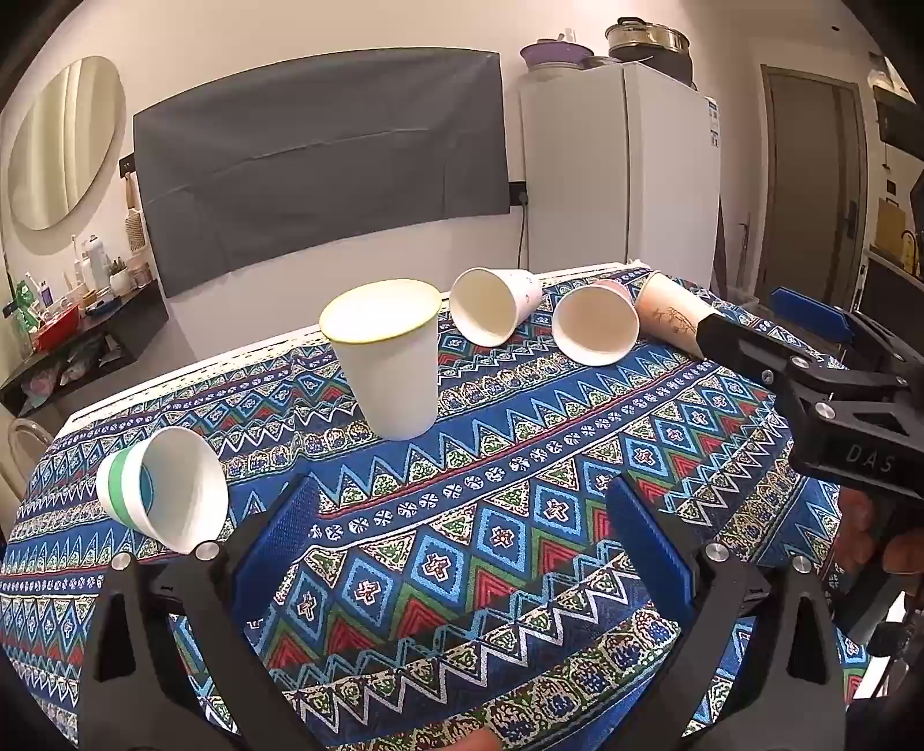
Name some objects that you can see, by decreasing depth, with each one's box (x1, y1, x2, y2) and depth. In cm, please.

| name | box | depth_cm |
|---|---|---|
| gray cloth | [134, 48, 509, 296] | 71.3 |
| white refrigerator | [520, 63, 721, 288] | 71.0 |
| white paper cup | [449, 267, 543, 347] | 33.7 |
| white paper cup | [552, 284, 639, 366] | 29.7 |
| white paper cup | [636, 273, 716, 359] | 29.4 |
| white paper cup | [319, 279, 442, 440] | 17.8 |
| blue patterned tablecloth | [0, 268, 839, 749] | 15.1 |

